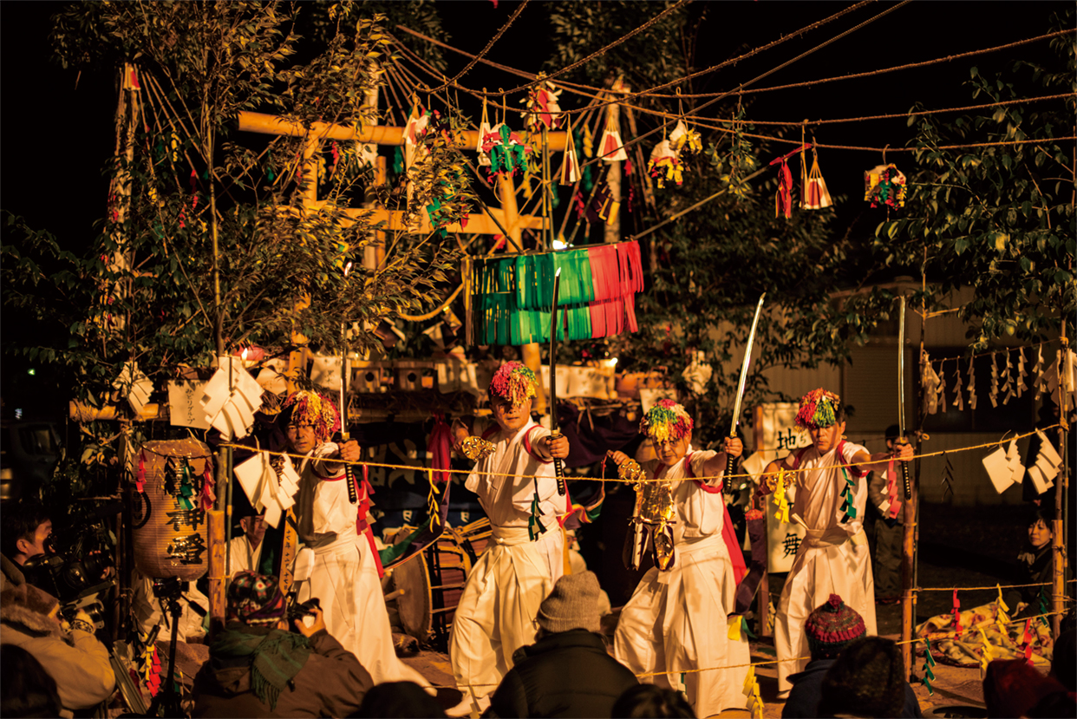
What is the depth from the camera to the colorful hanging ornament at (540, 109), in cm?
636.7
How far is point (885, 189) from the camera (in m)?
6.19
